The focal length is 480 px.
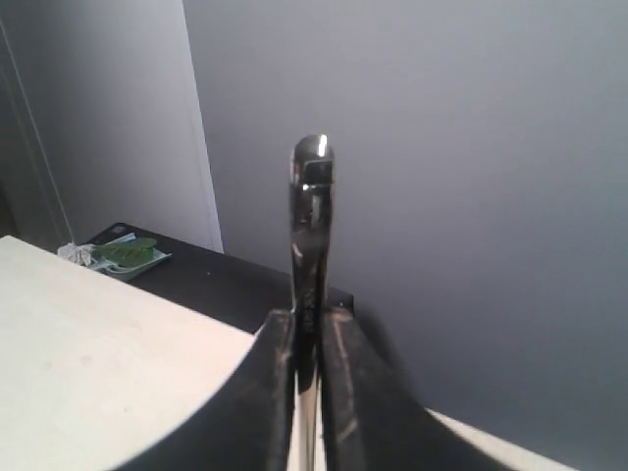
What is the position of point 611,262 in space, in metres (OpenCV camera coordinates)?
(0.349, 0.054, 0.571)

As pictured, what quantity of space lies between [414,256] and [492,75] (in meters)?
0.312

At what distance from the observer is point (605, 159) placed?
53.2 centimetres

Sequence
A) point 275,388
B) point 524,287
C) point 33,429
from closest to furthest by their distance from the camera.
point 275,388 < point 33,429 < point 524,287

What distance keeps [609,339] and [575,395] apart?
11.8 centimetres

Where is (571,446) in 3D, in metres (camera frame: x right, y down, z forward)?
(0.381, 0.339, 0.717)

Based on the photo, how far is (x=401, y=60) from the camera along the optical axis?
2.070 feet

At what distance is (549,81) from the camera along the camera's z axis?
534 mm

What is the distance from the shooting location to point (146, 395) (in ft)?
1.676

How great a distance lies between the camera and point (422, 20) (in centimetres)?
59.0

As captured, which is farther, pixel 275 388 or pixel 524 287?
pixel 524 287

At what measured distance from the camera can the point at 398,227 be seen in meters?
0.767

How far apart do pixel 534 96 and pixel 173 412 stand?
51.5 cm

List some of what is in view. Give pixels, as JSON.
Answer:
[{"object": "handle", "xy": [311, 196]}]

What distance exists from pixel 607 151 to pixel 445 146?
18.6cm

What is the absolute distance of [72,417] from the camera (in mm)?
491

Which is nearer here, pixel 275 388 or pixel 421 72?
pixel 275 388

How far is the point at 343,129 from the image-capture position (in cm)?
74.6
